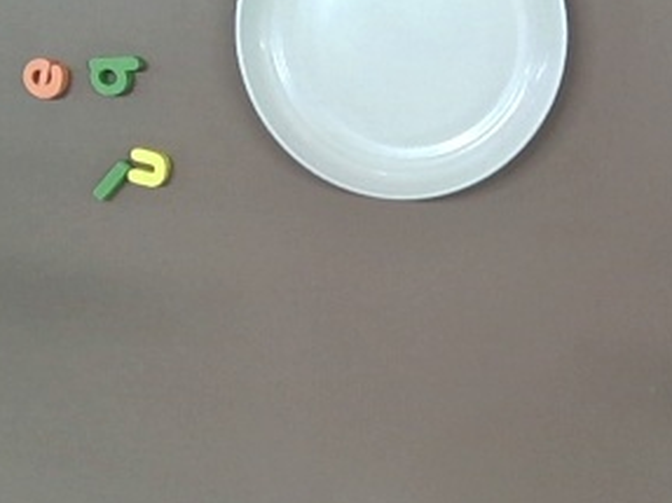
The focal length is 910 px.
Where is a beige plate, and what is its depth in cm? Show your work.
Position in the image: (403, 31)
Endpoints: (235, 31), (570, 31)
Apparent size = 570 - 235 = 335 px
True size ≈ 20.1 cm
Distance from the camera = focal length · true size / apparent size = 910 · 20.1 / 335 = 54.6 cm
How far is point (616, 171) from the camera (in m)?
0.57
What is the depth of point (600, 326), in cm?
59.6
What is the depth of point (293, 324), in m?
0.61
